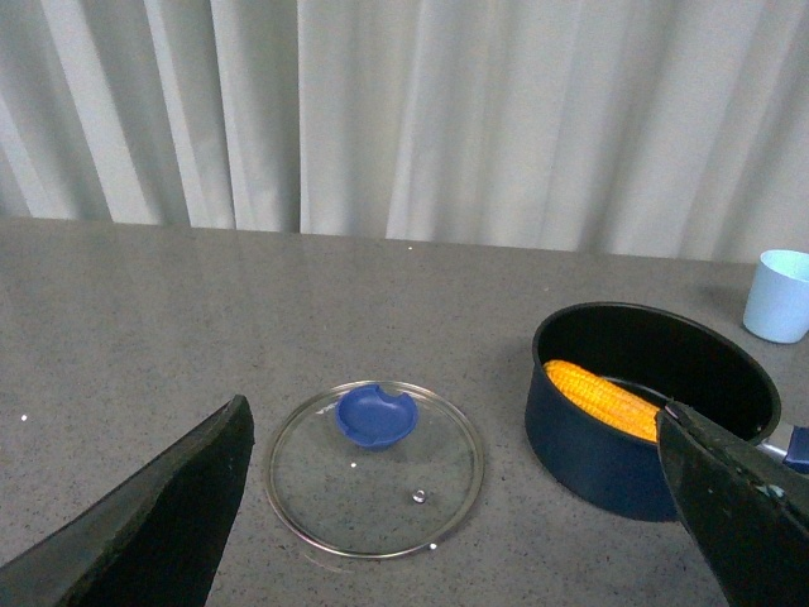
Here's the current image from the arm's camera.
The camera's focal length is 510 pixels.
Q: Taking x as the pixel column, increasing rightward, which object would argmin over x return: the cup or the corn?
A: the corn
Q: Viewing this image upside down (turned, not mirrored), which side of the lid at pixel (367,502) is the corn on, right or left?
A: left
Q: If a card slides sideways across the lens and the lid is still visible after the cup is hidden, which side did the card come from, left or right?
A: right
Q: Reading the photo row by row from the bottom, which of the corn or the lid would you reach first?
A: the lid
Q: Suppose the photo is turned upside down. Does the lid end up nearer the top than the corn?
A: yes
